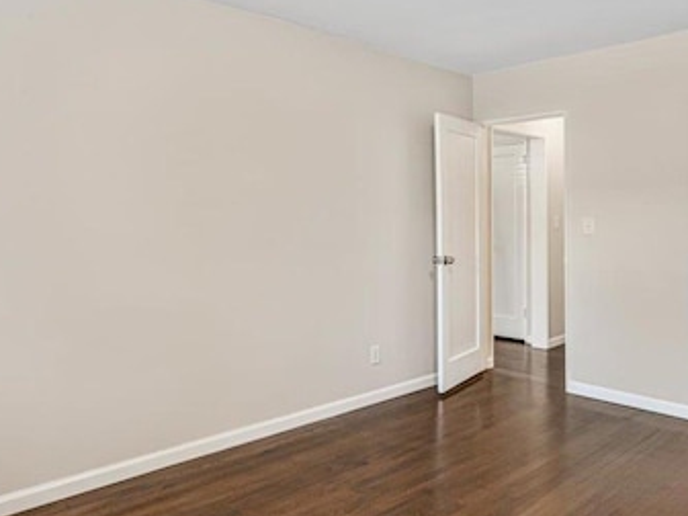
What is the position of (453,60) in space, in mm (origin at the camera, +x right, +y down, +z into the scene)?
(844, -1519, 4419)

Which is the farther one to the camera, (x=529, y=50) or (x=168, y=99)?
(x=529, y=50)

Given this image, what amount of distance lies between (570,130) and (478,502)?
2791mm

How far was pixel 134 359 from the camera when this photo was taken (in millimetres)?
3042

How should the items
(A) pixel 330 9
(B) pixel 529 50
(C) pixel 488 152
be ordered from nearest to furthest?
(A) pixel 330 9, (B) pixel 529 50, (C) pixel 488 152

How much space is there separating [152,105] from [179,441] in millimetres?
1786

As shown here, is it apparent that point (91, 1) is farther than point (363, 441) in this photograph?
No

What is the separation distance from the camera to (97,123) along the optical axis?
2.85m

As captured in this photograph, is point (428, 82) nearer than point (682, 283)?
No

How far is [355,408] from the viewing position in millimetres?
4105

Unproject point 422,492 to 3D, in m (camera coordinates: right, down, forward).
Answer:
(0.38, 1.12, 2.86)

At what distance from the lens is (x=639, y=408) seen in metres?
4.02

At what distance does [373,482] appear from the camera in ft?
9.79

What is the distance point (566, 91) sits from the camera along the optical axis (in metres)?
4.29

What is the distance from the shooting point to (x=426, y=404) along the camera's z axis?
4.24 meters

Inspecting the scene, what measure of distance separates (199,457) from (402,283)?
1.89 m

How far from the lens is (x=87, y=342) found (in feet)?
9.44

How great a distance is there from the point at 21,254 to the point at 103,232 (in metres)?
0.37

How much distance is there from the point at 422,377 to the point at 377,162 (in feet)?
5.62

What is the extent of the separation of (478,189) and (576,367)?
1567mm

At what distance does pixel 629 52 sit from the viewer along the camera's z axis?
3925mm

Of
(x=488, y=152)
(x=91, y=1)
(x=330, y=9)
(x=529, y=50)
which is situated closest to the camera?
(x=91, y=1)

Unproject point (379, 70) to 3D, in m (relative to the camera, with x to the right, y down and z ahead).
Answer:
(0.26, -1.35, 4.16)
